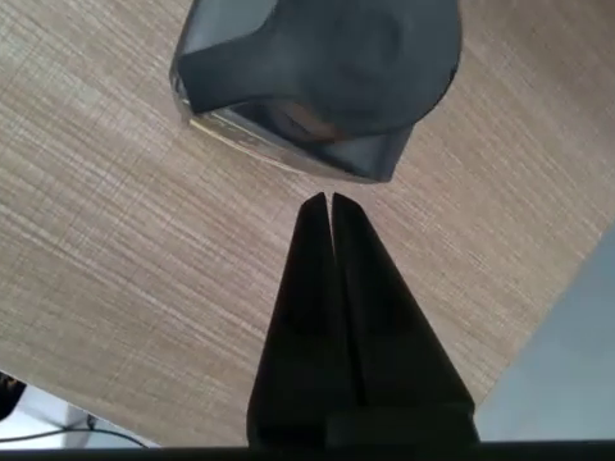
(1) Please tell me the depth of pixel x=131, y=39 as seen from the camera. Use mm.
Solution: 169 millimeters
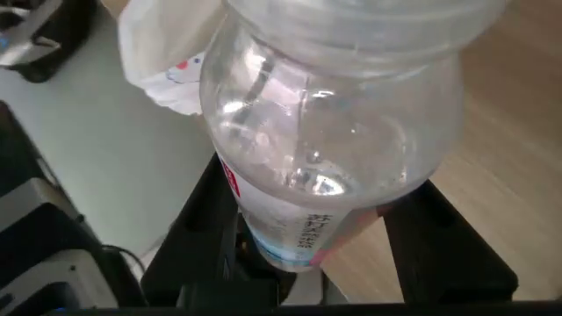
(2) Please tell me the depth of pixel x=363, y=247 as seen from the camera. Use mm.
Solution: 314 millimeters
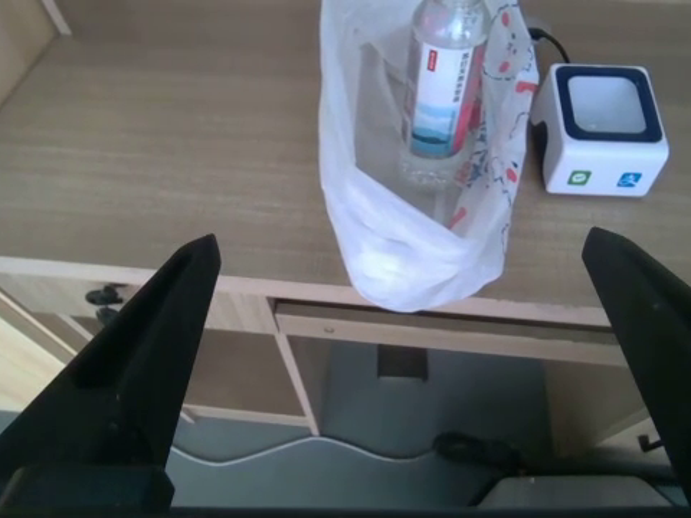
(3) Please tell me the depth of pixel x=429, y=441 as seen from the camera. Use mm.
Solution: 959 millimeters
